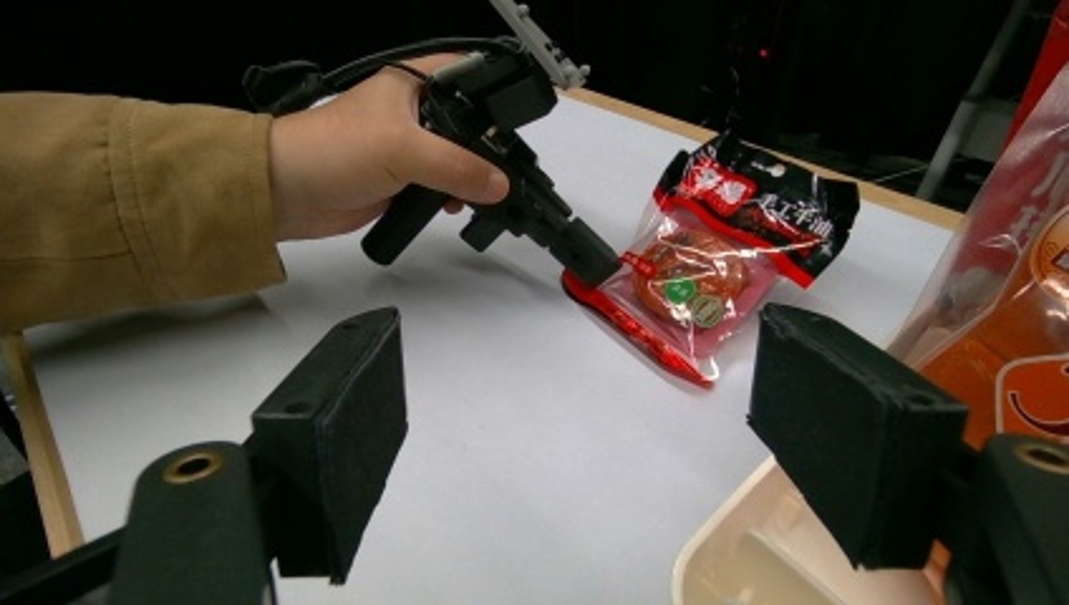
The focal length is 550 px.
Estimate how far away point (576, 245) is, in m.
0.312
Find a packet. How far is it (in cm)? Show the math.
Position in the image: (747, 220)
Edges: (629, 338), (795, 165)
Apparent size = √((795 − 629)² + (338 − 165)²) = 240 px
Actual size ≈ 13.3 cm
Depth = focal length × actual size ÷ apparent size = 550 × 13.3 ÷ 240 = 30.5 cm
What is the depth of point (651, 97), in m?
1.675
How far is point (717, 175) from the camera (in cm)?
31.9
